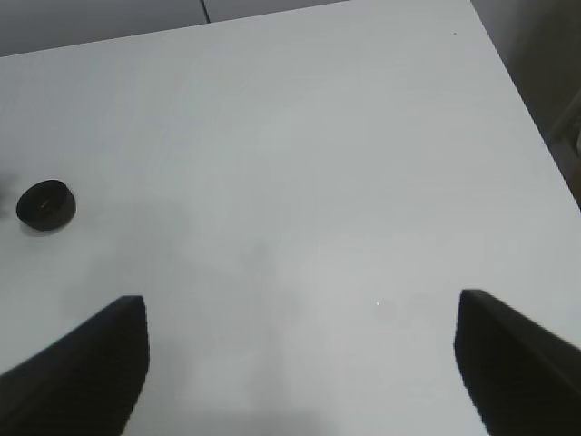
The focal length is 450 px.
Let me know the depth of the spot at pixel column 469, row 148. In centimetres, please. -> The depth is 47.8 centimetres.
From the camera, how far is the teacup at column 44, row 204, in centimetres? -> The teacup at column 44, row 204 sits about 45.7 centimetres away.
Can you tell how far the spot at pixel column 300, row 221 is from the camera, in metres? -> About 0.437 metres.
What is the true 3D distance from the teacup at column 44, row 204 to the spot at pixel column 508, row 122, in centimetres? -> Roughly 49.1 centimetres in a straight line.
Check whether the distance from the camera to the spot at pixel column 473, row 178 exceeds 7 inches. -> Yes.
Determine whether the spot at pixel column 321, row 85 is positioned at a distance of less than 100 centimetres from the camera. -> Yes.
